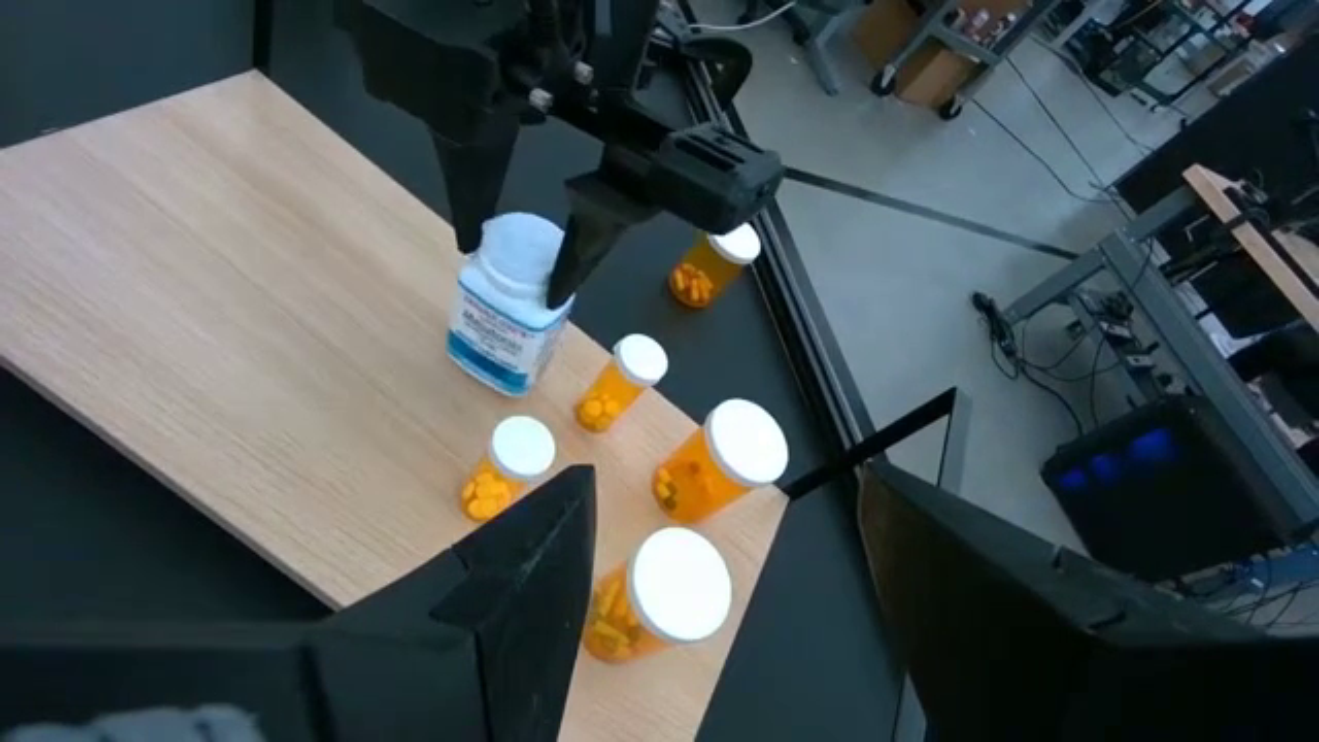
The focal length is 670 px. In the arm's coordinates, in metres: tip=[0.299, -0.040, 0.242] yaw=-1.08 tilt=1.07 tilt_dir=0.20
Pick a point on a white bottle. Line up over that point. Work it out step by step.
White bottle: pixel (505, 328)
Going straight down, the gripper lands at: (438, 708)
Error right in the image: about -0.013 m, after correcting for the viewing angle (in raw pixels, the point is right of the landing spot)
Error up in the image: about 0.148 m
Image right, in the arm's axes = (cos(yaw), sin(yaw)) = (cos(-1.08), sin(-1.08)) = (0.471, -0.882)
Image up, in the arm's axes = (-sin(yaw), cos(yaw)) = (0.882, 0.471)
Move = error right * image right + error up * image up = -0.013 * (0.471, -0.882) + 0.148 * (0.882, 0.471) = (0.124, 0.081) m
Goal = tip + move = (0.299, -0.040) + (0.124, 0.081) = (0.423, 0.041) m
Length of the move = sqrt(0.124^2 + 0.081^2) = 0.148 m
Lined up before moving (within 0.02 m)? 0.148 >= 0.02, so no
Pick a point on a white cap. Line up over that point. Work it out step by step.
White cap: pixel (681, 584)
Going straight down, the gripper lands at: (438, 708)
Error right in the image: about 0.071 m
Error up in the image: about 0.040 m
Image right, in the arm's axes = (cos(yaw), sin(yaw)) = (cos(-1.08), sin(-1.08)) = (0.471, -0.882)
Image up, in the arm's axes = (-sin(yaw), cos(yaw)) = (0.882, 0.471)
Move = error right * image right + error up * image up = 0.071 * (0.471, -0.882) + 0.040 * (0.882, 0.471) = (0.069, -0.044) m
Goal = tip + move = (0.299, -0.040) + (0.069, -0.044) = (0.368, -0.084) m
Length of the move = sqrt(0.069^2 + (-0.044)^2) = 0.082 m
Lined up before moving (within 0.02 m)? 0.082 >= 0.02, so no
